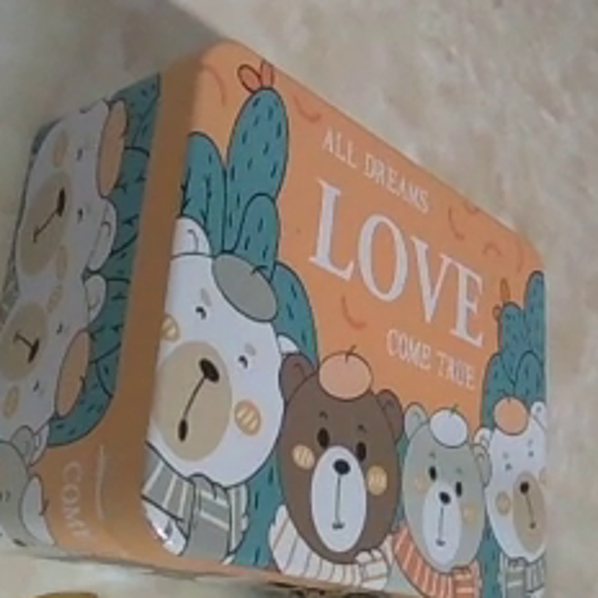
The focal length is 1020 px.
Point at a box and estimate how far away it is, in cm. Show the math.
Position in the image: (269, 372)
Endpoints: (249, 579), (314, 96)
Size in pixels = √((314 − 249)² + (579 − 96)²) = 487 px
Real size ≈ 12.9 cm
Depth = focal length × real size / size in pixels = 1020 × 12.9 / 487 = 27.0 cm
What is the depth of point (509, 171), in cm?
52.2
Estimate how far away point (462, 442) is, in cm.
30.9
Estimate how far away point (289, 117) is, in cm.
27.1
